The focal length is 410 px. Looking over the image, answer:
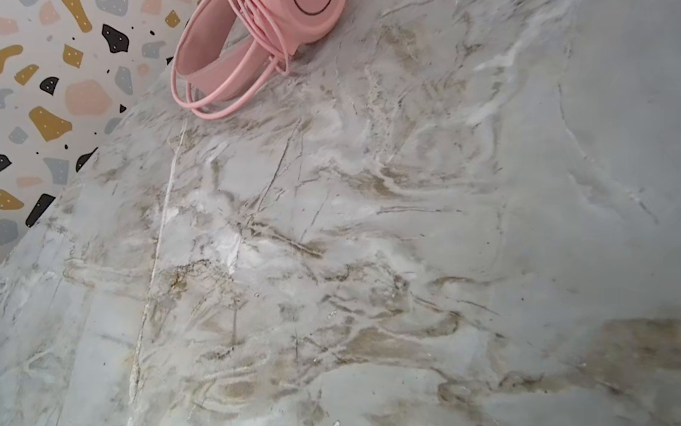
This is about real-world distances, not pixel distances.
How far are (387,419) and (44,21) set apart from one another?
2.058 feet

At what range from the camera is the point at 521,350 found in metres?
0.20

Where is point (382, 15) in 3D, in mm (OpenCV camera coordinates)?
(36, -172, 396)

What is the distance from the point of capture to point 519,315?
0.701 ft

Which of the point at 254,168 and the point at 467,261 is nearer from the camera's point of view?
the point at 467,261

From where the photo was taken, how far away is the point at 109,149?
0.53 meters

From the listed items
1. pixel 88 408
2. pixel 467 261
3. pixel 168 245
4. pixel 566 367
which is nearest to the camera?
pixel 566 367

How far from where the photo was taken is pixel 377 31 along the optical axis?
385 millimetres

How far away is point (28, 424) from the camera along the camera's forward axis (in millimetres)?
330

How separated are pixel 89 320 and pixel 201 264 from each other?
134 mm

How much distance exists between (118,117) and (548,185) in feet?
2.02

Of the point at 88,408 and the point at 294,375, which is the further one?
the point at 88,408

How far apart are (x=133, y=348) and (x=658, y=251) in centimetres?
34.2

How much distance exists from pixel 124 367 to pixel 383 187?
241 millimetres

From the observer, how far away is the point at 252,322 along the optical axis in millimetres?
282

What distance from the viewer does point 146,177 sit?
0.45 m

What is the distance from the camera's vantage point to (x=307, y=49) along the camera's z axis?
16.77 inches

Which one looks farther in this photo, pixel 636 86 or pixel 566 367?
pixel 636 86

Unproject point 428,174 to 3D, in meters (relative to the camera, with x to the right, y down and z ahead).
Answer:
(0.056, -0.023, 0.280)

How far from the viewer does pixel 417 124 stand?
307 millimetres

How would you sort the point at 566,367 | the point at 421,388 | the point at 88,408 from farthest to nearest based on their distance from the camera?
the point at 88,408 → the point at 421,388 → the point at 566,367

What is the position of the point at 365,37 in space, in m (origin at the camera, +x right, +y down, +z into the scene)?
(0.021, -0.151, 0.389)

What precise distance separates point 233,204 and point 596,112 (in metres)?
0.26
